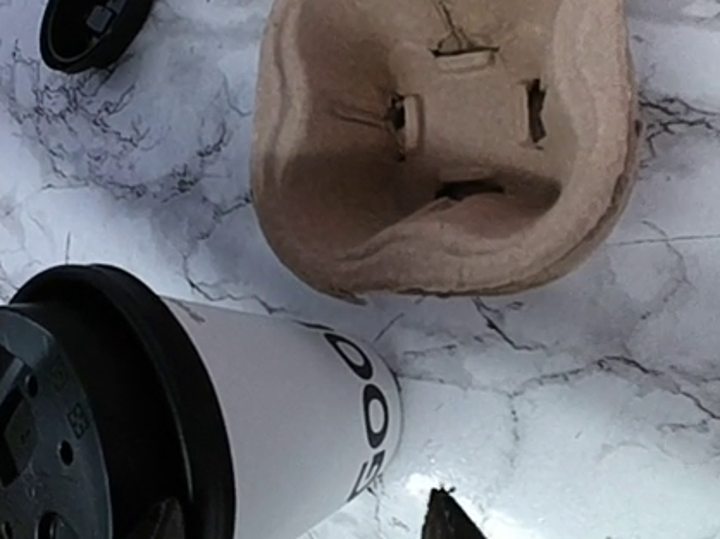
Q1. left or right: the black lid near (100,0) position relative to gripper in the image?
A1. left

Q2. Which vertical direction in the image takes the gripper away from the black lid, down or up?
A2. down

